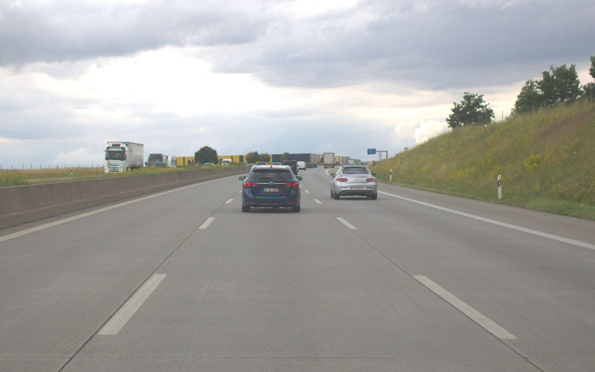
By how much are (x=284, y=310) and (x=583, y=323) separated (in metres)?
2.95

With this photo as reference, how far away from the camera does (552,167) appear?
213 feet

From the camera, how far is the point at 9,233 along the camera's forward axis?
2588cm

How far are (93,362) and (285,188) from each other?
26798mm

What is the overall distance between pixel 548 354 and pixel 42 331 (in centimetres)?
437

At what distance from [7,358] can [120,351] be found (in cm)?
88

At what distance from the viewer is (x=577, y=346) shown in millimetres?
10460

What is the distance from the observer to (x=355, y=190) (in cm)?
5021

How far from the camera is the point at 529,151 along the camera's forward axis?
78.2 metres

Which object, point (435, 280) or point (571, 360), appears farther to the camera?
point (435, 280)

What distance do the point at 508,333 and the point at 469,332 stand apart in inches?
13.6

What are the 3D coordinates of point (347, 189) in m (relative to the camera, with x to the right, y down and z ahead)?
(2.03, 0.16, 50.96)

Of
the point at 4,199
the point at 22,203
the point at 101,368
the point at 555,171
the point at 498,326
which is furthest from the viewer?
the point at 555,171

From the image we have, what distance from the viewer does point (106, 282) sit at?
15.5 metres

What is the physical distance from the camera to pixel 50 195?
3333 centimetres

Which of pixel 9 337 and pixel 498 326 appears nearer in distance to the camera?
pixel 9 337

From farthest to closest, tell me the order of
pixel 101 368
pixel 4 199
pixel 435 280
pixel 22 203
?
pixel 22 203, pixel 4 199, pixel 435 280, pixel 101 368

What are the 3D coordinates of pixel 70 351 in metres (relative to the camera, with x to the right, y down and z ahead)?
(-1.81, 1.31, 10.03)

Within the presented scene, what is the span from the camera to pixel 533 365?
31.0 ft

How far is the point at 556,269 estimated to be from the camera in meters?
18.0

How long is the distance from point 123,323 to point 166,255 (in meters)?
8.44

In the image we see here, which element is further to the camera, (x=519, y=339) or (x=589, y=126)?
(x=589, y=126)

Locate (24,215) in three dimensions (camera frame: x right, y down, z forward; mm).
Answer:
(-6397, 693, 29415)
